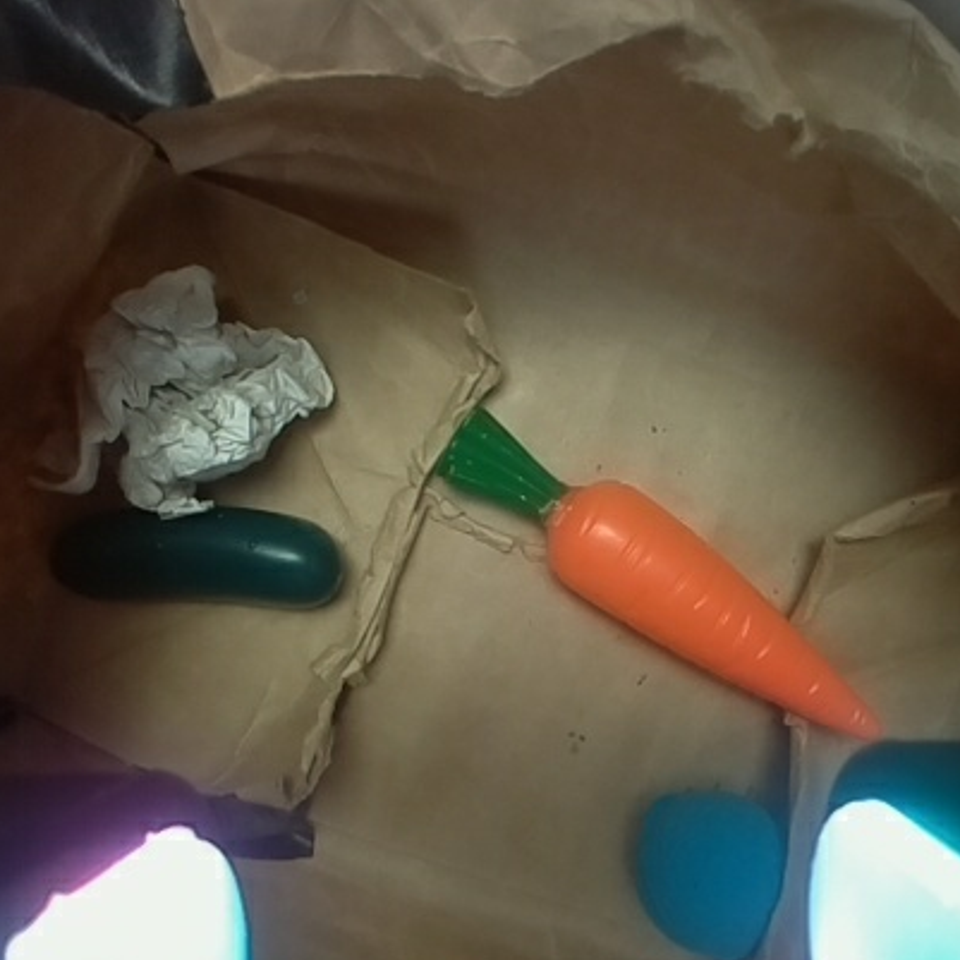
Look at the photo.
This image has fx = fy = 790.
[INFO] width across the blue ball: 0.035 m
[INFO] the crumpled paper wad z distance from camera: 0.180 m
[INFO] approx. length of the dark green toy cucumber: 0.069 m
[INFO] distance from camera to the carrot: 0.182 m
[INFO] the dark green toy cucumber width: 0.021 m
